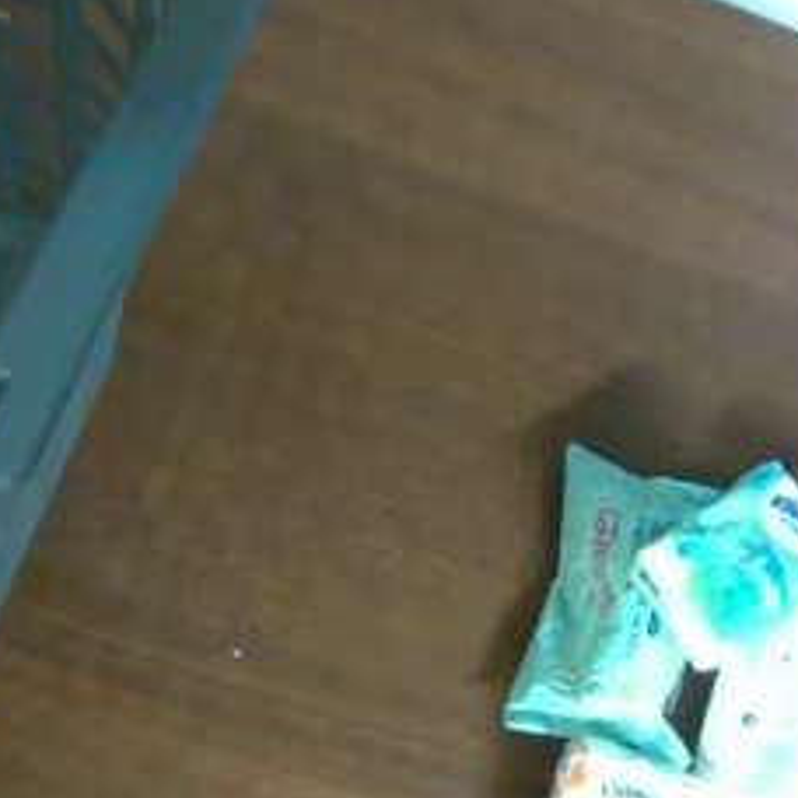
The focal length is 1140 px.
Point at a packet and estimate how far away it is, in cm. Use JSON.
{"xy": [600, 673], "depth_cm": 46.0}
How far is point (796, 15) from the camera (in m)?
0.588
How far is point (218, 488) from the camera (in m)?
0.486
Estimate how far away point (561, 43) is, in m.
0.565
